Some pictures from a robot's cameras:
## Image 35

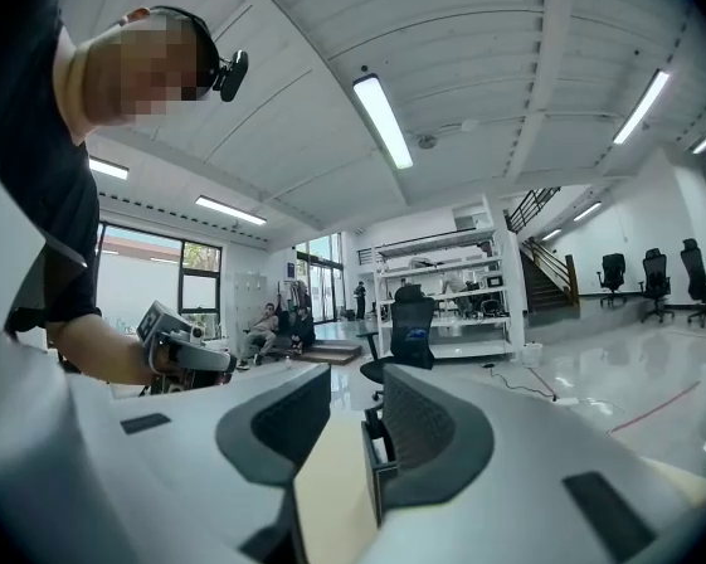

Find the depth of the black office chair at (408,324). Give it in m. 1.77
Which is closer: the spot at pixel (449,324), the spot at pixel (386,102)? spot at pixel (386,102)
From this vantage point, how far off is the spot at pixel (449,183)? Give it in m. 2.76
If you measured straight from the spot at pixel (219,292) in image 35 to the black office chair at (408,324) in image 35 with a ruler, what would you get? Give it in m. 4.19
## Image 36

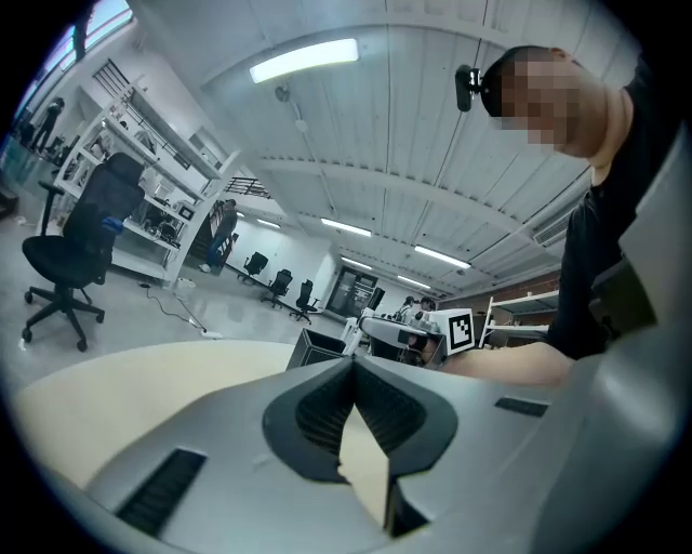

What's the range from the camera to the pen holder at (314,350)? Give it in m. 0.21
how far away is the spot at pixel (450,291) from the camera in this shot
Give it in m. 4.68
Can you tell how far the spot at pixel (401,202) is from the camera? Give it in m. 2.63
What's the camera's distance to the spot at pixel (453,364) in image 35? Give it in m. 2.42
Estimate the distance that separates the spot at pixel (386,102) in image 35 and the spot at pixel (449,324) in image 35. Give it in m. 2.55
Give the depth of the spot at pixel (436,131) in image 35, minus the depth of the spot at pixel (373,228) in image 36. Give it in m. -2.17
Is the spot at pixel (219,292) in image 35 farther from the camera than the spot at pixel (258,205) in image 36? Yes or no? no
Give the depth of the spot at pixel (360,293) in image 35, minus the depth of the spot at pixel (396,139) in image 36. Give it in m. 3.91
